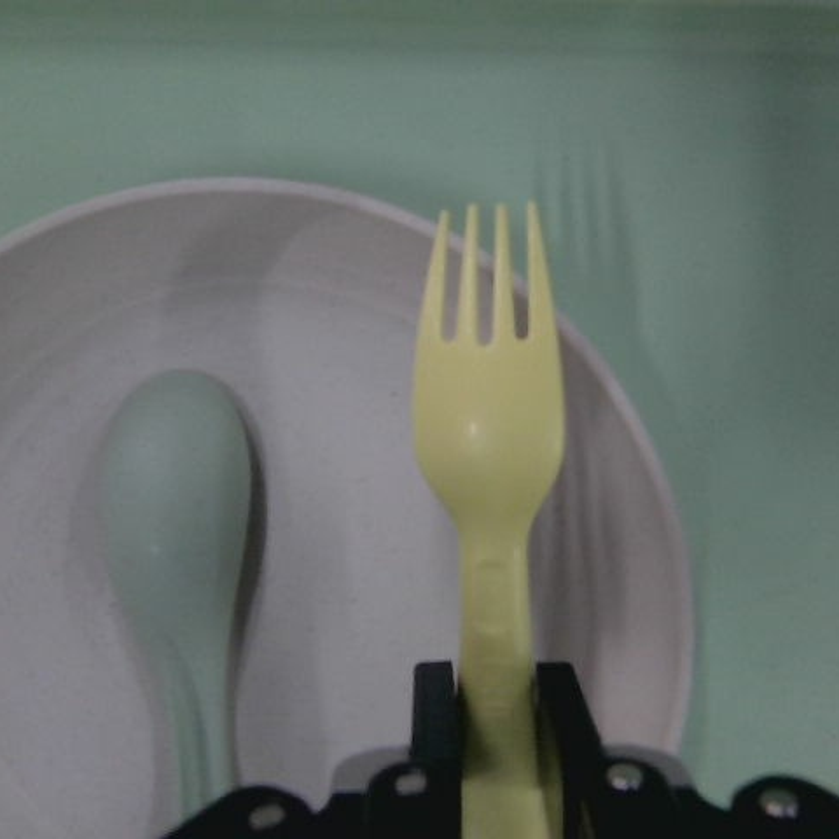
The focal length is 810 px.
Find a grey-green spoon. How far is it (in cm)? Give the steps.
Pixel: (175, 502)
Edges: (176, 371), (176, 752)
Size in the image = 752 - 371 = 381 px
Real size ~ 9.5 cm
Depth = focal length * real size / size in the image = 810 * 9.5 / 381 = 20.2 cm
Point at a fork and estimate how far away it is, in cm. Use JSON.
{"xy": [490, 423], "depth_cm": 15.7}
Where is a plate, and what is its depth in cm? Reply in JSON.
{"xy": [16, 729], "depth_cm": 20.1}
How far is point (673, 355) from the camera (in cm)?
20.1
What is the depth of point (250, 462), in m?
0.195
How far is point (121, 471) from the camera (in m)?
0.193
